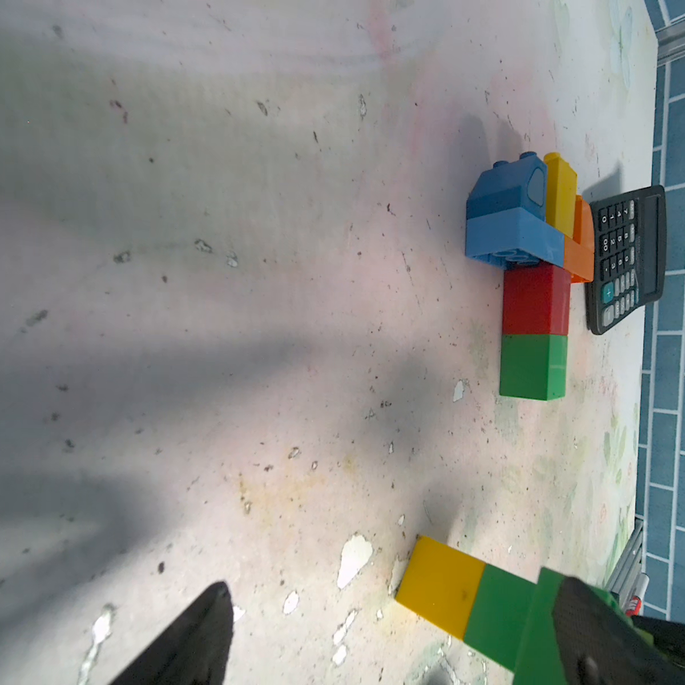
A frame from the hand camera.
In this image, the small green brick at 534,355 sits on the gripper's right.
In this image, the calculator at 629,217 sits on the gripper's right.
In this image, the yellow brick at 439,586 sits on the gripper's right.
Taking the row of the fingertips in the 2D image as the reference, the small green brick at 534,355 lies above it.
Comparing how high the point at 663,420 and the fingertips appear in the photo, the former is higher.
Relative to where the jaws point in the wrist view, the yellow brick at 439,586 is 0.076 m down.
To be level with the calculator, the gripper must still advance 0.349 m.
